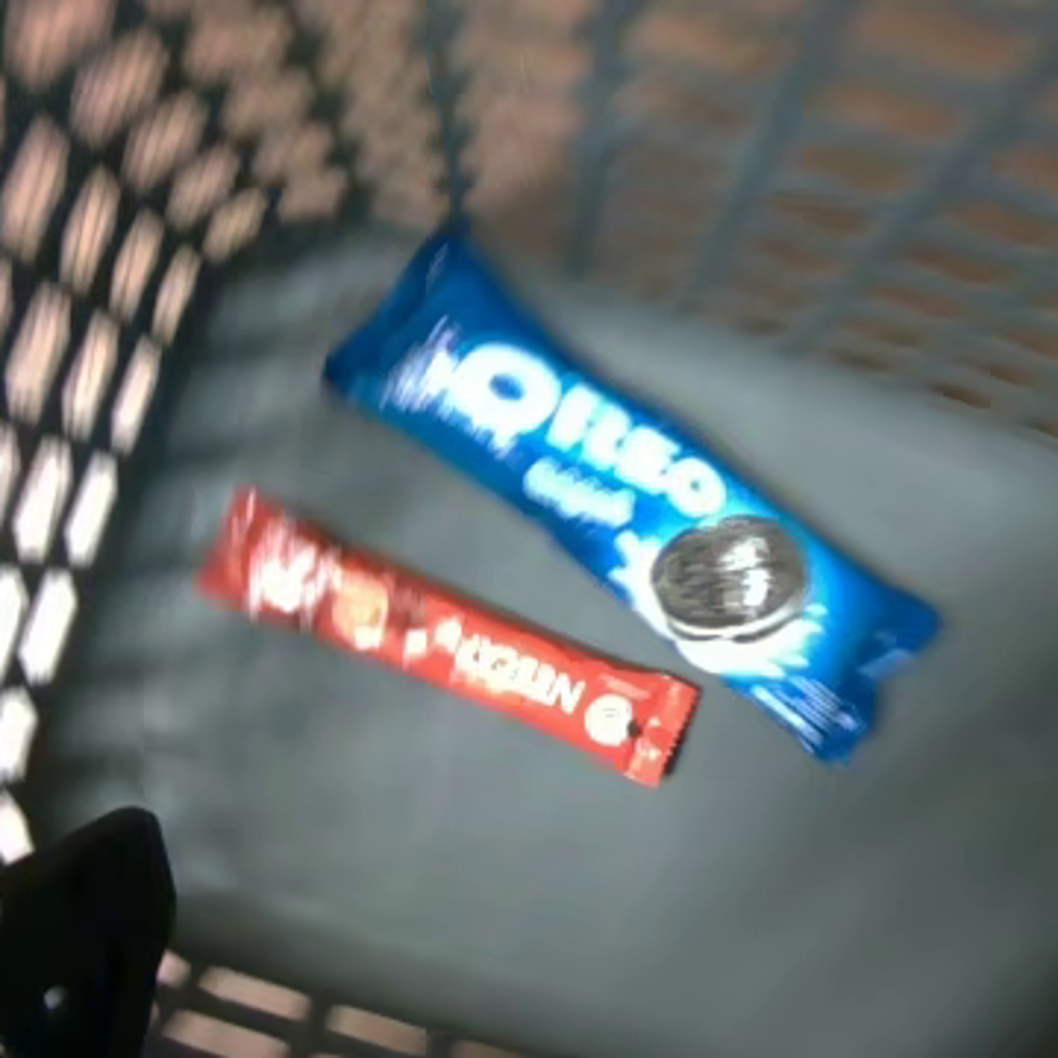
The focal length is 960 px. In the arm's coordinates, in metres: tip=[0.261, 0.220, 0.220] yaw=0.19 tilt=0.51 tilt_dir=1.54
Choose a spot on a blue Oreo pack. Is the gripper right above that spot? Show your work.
Blue Oreo pack: pixel (753, 598)
Where the gripper would land: (538, 668)
Error right in the image ~ 0.064 m
Error up in the image ~ 0.022 m
Image right, in the arm's axes = (cos(yaw), sin(yaw)) = (cos(0.19), sin(0.19)) = (0.982, 0.189)
Image up, in the arm's axes = (-sin(yaw), cos(yaw)) = (-0.189, 0.982)
Move = error right * image right + error up * image up = 0.064 * (0.982, 0.189) + 0.022 * (-0.189, 0.982) = (0.059, 0.034) m
Target = tip + move = (0.261, 0.220) + (0.059, 0.034) = (0.320, 0.254) m
Length of the move = sqrt(0.059**2 + 0.034**2) = 0.068 m
Lined up (within 0.02 m)? 0.068 >= 0.02, so no
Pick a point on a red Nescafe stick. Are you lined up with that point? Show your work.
Red Nescafe stick: pixel (283, 574)
Where the gripper would land: (538, 668)
Error right in the image ~ -0.078 m
Error up in the image ~ 0.028 m
Image right, in the arm's axes = (cos(yaw), sin(yaw)) = (cos(0.19), sin(0.19)) = (0.982, 0.189)
Image up, in the arm's axes = (-sin(yaw), cos(yaw)) = (-0.189, 0.982)
Move = error right * image right + error up * image up = -0.078 * (0.982, 0.189) + 0.028 * (-0.189, 0.982) = (-0.082, 0.013) m
Target = tip + move = (0.261, 0.220) + (-0.082, 0.013) = (0.179, 0.233) m
Length of the move = sqrt((-0.082)**2 + 0.013**2) = 0.083 m
Lined up (within 0.02 m)? 0.083 >= 0.02, so no
